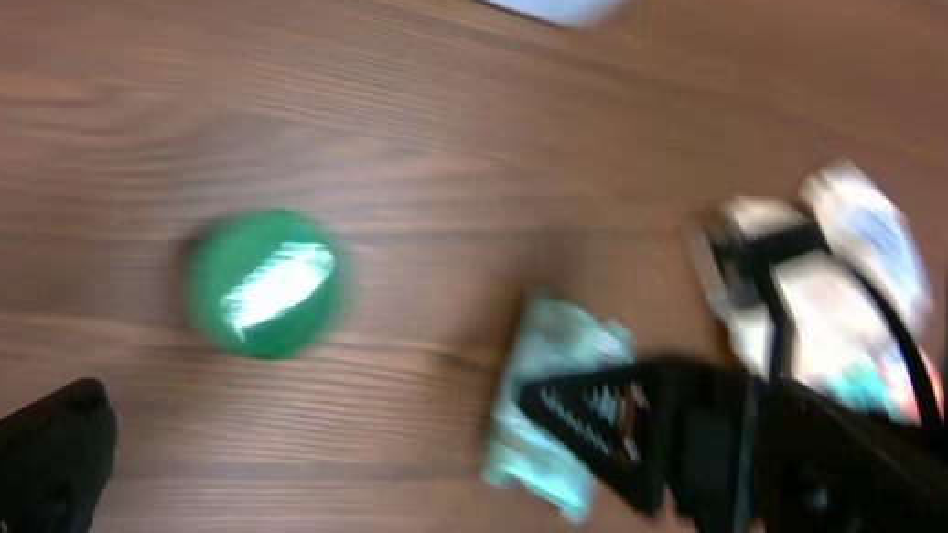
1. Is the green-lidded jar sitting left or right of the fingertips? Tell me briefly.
Relative to the end effector, the green-lidded jar falls on the left.
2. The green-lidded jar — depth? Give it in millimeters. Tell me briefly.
Relative to the camera, the green-lidded jar sits at a depth of 254 mm.
